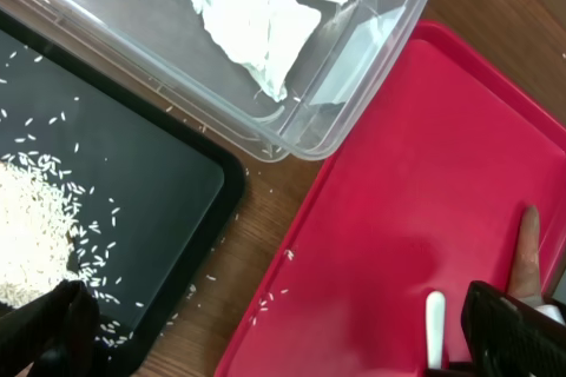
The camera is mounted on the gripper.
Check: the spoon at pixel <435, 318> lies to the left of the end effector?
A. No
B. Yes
A
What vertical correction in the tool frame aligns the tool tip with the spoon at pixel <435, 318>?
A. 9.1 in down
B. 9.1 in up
A
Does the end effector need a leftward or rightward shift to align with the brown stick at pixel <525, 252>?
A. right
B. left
A
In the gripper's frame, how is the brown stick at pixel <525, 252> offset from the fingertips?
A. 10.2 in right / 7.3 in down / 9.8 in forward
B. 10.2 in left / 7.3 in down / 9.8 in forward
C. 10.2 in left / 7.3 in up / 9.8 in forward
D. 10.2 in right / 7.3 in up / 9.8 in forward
A
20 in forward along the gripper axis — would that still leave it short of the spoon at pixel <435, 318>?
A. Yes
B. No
B
